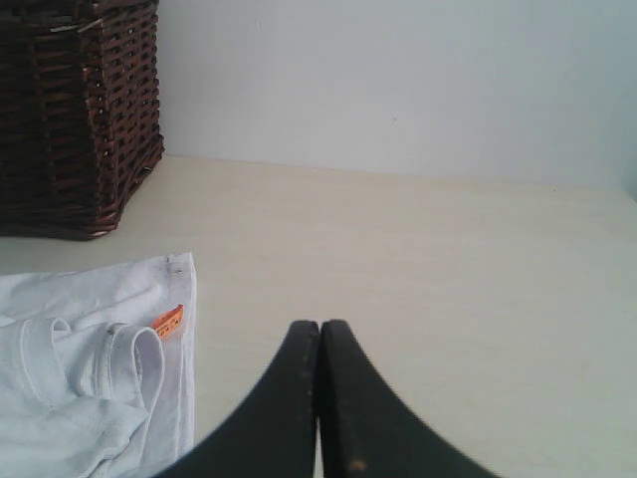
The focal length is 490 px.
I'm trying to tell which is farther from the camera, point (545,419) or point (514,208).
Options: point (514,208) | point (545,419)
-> point (514,208)
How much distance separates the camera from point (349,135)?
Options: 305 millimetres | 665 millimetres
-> 665 millimetres
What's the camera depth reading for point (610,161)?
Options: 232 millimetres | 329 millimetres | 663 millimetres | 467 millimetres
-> 663 millimetres
